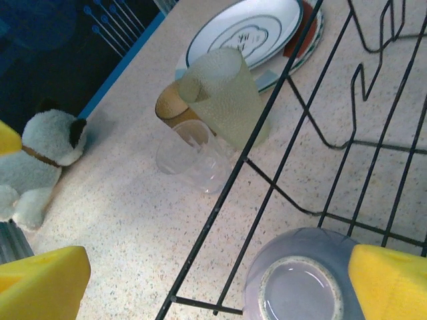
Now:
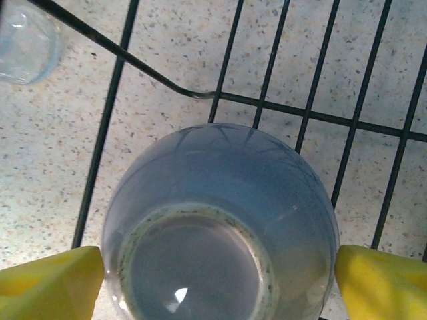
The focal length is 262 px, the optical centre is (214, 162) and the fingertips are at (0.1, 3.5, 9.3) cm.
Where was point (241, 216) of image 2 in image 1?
[327, 267]
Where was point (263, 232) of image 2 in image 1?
[337, 276]
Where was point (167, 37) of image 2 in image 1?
[295, 177]
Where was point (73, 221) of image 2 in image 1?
[214, 282]
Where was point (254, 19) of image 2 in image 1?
[353, 171]
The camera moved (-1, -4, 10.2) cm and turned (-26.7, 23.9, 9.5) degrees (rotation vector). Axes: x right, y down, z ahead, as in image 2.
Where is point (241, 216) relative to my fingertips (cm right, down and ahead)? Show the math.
Match in image 1: (327, 267)
Lens distortion: small
Without the rotation = (327, 267) rotated by (26.7, -23.9, -9.5) degrees = (211, 127)
Shift in y = 127 - 216 = -89 px
Pixels from centre = 127 - 162 = -35 px
Depth = (focal length × move down - pixels from centre × move ahead) / shift = (262 × (-4) - (-35) × 10.2) / (-89) = (-1048 - (-357)) / (-89) = -691 / (-89) = 7.8 cm
Right of the camera = (x - centre x) × depth / focal length = (241 - 214) × 7.8 / 262 = 0.8 cm
Down from the camera = (y - centre y) × depth / focal length = (216 - 162) × 7.8 / 262 = 1.6 cm
From the fingertips = (right, down, depth) - fingertips = (0.8, 1.6, 7.8) - (0.1, 3.5, 9.3) = (0.7, -1.9, -1.5) cm
If I closed now, would that point be between the fingertips? no
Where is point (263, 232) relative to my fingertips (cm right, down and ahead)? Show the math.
Match in image 1: (337, 276)
Lens distortion: small
Without the rotation = (337, 276) rotated by (26.7, -23.9, -9.5) degrees = (219, 132)
Shift in y = 132 - 232 = -100 px
Pixels from centre = 132 - 162 = -30 px
Depth = (focal length × move down - pixels from centre × move ahead) / shift = (262 × (-4) - (-30) × 10.2) / (-100) = (-1048 - (-306)) / (-100) = -742 / (-100) = 7.4 cm
Right of the camera = (x - centre x) × depth / focal length = (263 - 214) × 7.4 / 262 = 1.4 cm
Down from the camera = (y - centre y) × depth / focal length = (232 - 162) × 7.4 / 262 = 2.0 cm
From the fingertips = (right, down, depth) - fingertips = (1.4, 2.0, 7.4) - (0.1, 3.5, 9.3) = (1.3, -1.5, -1.9) cm
If I closed now, would that point be between the fingertips? no
